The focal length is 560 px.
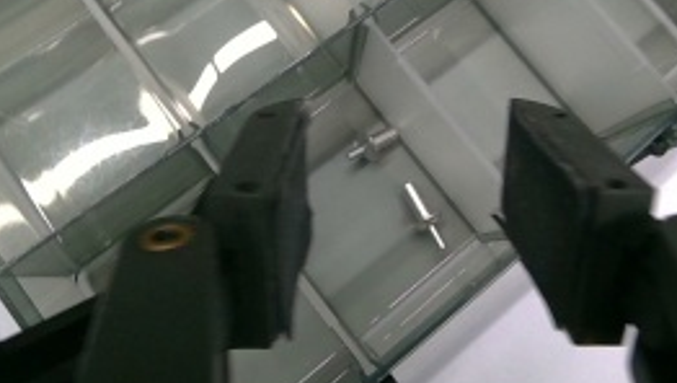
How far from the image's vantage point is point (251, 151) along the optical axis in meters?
0.088

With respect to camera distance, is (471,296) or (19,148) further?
(19,148)

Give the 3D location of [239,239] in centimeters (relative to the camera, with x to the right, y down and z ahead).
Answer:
(-1.3, 0.6, 7.7)

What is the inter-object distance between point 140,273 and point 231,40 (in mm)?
114

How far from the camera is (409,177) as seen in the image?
0.541 ft

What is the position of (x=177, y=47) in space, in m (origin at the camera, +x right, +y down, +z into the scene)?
(-0.048, -0.043, 0.167)

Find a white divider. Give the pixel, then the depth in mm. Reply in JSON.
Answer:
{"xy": [432, 148], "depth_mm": 148}

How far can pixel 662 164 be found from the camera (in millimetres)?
171

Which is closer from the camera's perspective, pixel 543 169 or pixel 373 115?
pixel 543 169

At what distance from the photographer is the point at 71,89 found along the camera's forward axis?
0.538 feet

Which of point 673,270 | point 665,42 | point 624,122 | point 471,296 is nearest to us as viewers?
point 673,270

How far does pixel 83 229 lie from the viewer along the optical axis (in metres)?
0.126

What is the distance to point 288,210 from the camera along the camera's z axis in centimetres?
8.2

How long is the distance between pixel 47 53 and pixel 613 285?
0.160 m

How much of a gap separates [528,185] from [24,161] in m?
0.138

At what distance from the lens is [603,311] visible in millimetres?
78

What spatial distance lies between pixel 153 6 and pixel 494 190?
0.376 ft

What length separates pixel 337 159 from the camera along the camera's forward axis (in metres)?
0.165
